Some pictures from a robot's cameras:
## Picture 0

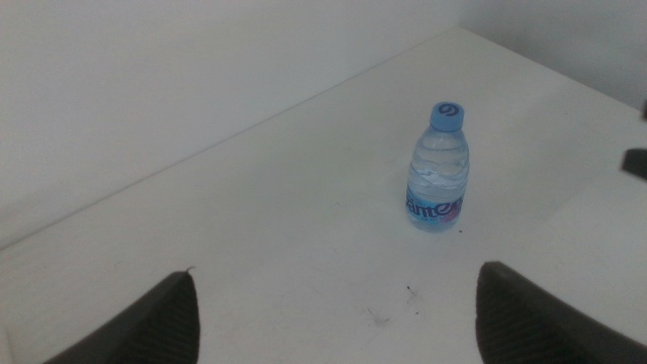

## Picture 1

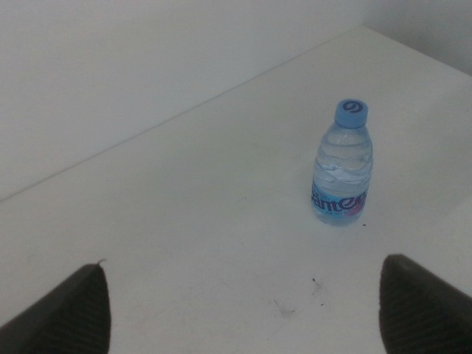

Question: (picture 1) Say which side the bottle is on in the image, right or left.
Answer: right

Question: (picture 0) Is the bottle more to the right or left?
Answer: right

